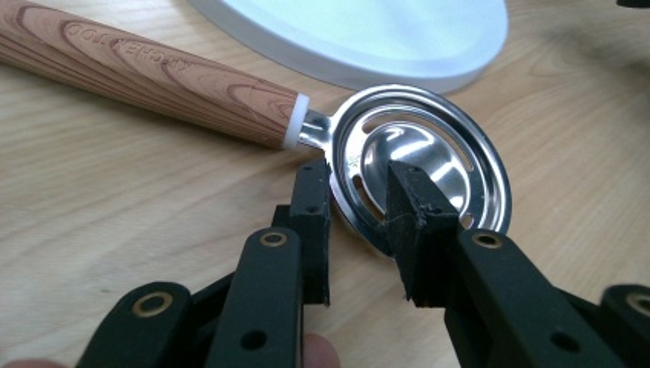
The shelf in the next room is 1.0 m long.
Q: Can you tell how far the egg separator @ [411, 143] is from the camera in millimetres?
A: 116 mm
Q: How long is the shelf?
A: The shelf is 1.0 m long.
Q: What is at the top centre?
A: It is a round, pale white object with a raised rim, like a lid or dish.
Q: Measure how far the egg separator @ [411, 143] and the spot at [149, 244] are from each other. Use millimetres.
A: 88 mm
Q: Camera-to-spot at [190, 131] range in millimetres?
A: 110 mm
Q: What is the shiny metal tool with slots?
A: An egg separator
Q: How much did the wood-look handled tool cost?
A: Can't tell from the photo
